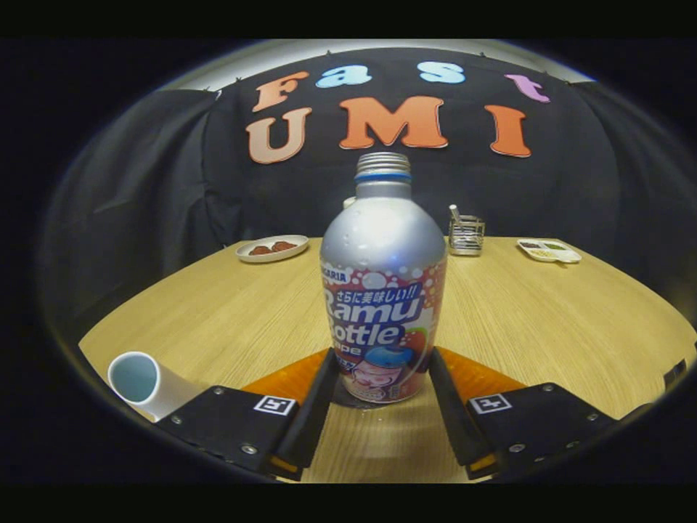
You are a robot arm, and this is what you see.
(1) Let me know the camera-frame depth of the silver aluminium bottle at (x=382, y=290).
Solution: 98mm
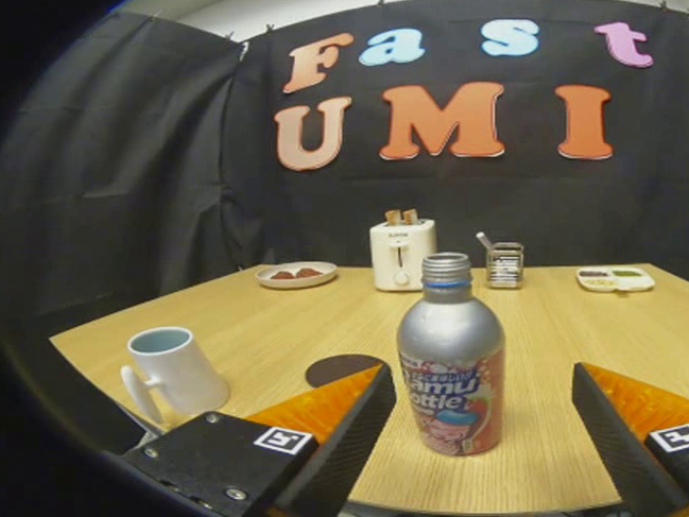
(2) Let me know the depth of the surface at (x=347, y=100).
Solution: 1022mm
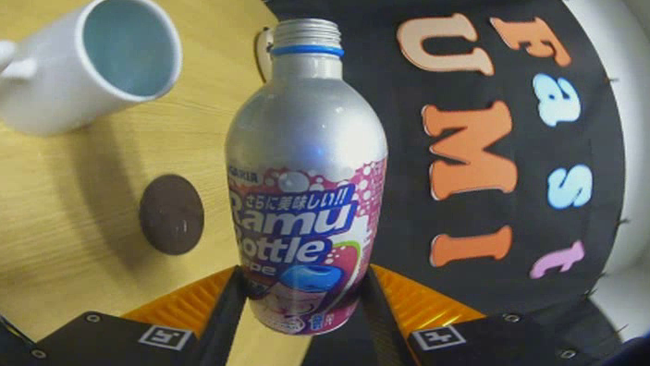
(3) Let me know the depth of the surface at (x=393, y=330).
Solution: 91mm
